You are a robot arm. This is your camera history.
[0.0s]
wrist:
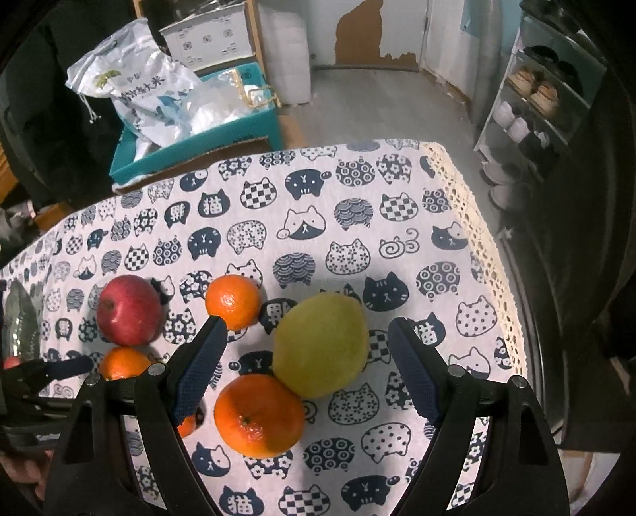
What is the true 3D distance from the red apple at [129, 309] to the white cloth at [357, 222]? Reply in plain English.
approx 0.237 metres

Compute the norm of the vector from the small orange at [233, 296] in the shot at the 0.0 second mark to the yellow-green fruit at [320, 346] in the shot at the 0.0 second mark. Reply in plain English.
It comes to 0.081 metres.

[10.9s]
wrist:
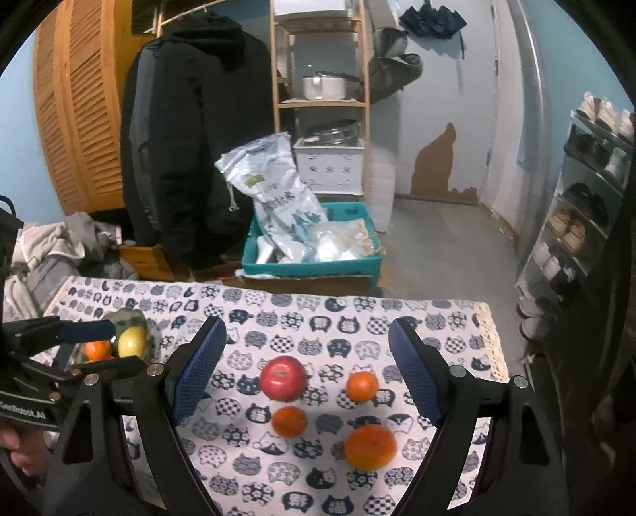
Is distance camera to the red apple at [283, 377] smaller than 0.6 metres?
Yes

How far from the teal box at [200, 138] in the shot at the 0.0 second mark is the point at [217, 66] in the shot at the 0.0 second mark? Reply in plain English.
It comes to 0.318 metres.

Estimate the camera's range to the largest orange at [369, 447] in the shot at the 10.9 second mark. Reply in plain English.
It's 0.222 metres away.

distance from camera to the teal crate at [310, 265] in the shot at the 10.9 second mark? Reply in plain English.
0.585 metres.

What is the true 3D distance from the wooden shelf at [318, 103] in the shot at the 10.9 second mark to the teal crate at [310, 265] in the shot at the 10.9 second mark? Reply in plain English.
Close to 0.508 metres.

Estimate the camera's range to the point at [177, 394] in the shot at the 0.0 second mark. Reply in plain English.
Roughly 0.063 metres from the viewpoint.

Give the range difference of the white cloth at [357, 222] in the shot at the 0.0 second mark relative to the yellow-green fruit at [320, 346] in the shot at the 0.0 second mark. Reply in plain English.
by 0.099 metres

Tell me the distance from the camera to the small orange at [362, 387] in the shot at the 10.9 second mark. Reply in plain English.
About 0.305 metres.

